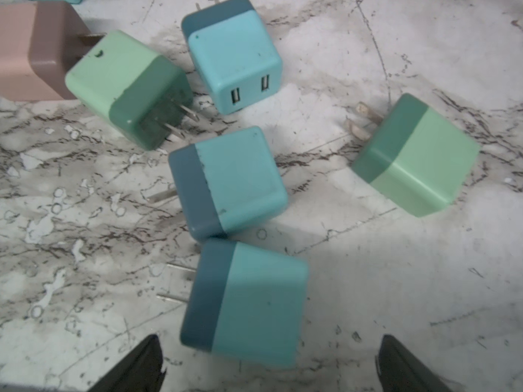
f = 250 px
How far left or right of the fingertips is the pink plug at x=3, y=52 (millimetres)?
Best guess: 130mm left.
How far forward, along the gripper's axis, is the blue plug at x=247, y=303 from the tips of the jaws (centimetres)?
Around 1.0cm to go.
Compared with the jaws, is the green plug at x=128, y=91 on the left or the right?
Left, that's it.
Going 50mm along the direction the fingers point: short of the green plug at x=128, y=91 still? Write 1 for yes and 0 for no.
1
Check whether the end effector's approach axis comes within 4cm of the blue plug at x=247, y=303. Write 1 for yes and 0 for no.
1
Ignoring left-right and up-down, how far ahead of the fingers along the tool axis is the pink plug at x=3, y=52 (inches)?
3.2in.
